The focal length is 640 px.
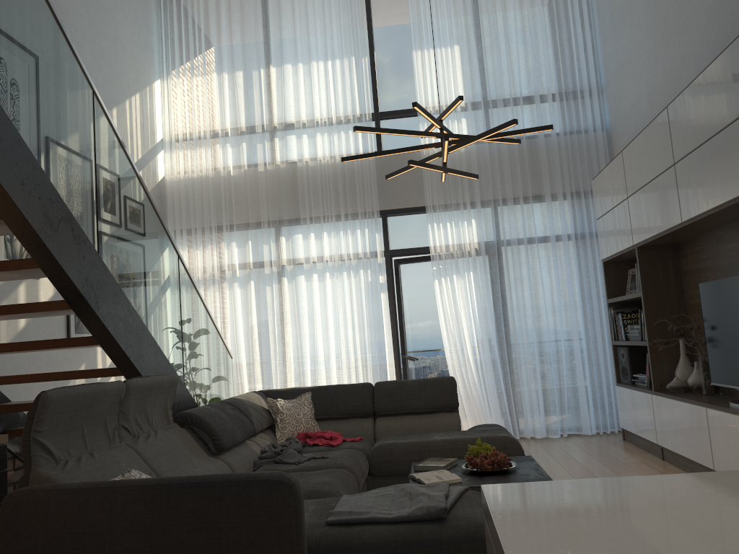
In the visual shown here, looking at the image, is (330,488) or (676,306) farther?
(676,306)

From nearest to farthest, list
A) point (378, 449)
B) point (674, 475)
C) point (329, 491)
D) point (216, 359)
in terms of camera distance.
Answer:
point (674, 475), point (329, 491), point (378, 449), point (216, 359)

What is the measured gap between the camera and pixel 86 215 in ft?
10.3

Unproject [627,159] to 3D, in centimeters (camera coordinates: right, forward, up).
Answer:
(206, 510, 94)

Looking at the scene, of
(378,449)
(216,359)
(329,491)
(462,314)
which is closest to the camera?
(329,491)

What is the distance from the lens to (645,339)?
5.17 m

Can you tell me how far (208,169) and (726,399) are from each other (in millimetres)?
5266

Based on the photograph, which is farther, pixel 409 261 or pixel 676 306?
pixel 409 261

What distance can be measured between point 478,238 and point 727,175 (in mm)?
3204

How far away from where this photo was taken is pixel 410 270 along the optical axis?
7.08 meters

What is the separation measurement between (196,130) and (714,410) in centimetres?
559

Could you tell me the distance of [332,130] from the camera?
274 inches

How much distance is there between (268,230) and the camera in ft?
22.7

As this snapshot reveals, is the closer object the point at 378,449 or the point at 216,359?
the point at 378,449

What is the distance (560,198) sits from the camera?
6.52 meters

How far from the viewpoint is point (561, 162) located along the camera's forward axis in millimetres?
6662

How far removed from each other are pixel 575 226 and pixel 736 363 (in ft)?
9.25

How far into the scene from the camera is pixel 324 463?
11.9ft

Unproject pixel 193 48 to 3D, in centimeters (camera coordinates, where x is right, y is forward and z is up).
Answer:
(-196, 711, 254)

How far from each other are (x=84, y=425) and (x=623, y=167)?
4.41 meters

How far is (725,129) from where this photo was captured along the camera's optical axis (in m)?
3.47

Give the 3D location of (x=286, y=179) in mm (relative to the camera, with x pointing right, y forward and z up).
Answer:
(-904, 6943, 1061)

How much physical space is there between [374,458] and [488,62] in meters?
4.57
